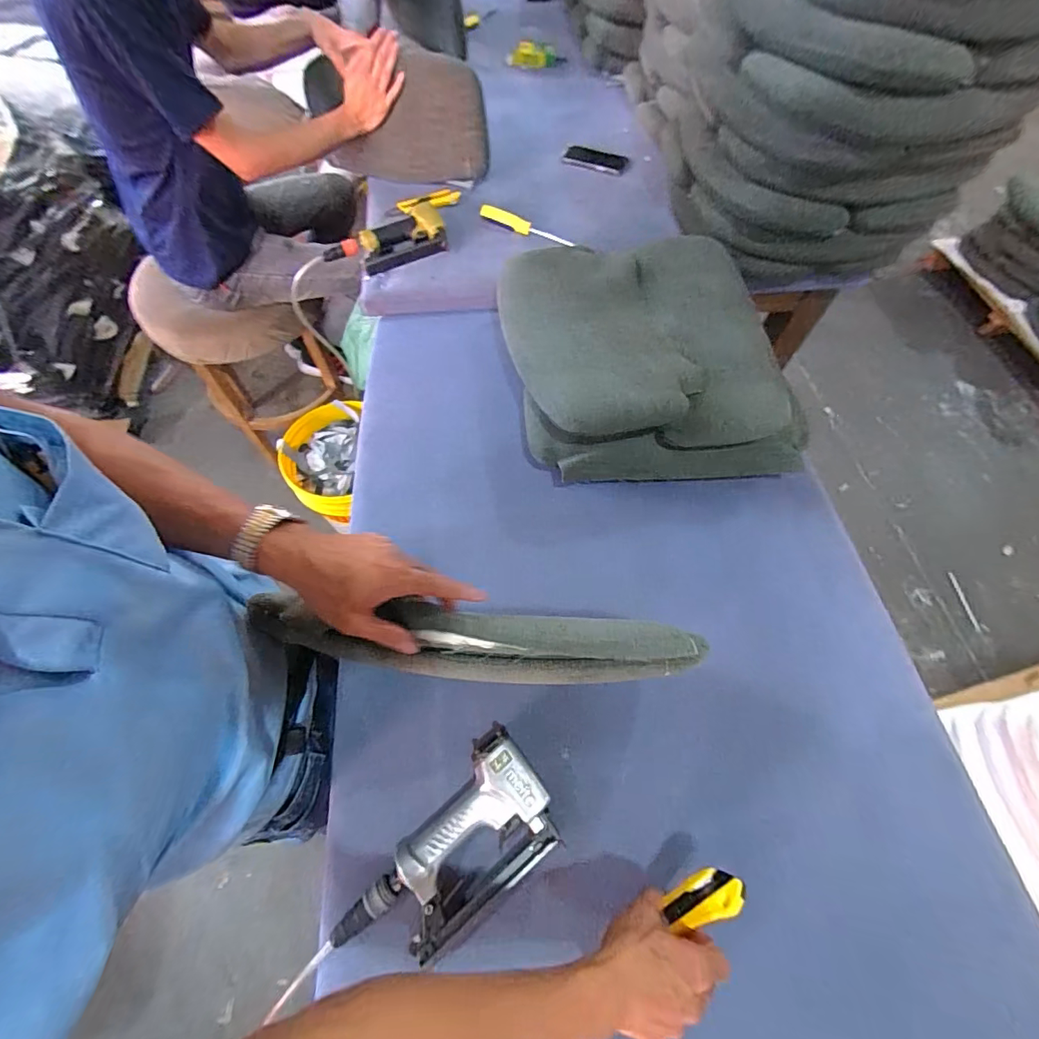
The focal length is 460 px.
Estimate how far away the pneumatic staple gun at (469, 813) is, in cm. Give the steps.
Edges: (502, 725), (334, 948)
Actual size: about 30.2 cm
Apparent size = sqrt((502 - 334)^2 + (948 - 725)^2) = 279 px
Distance from the camera = focal length * actual size / apparent size = 460 * 30.2 / 279 = 49.8 cm
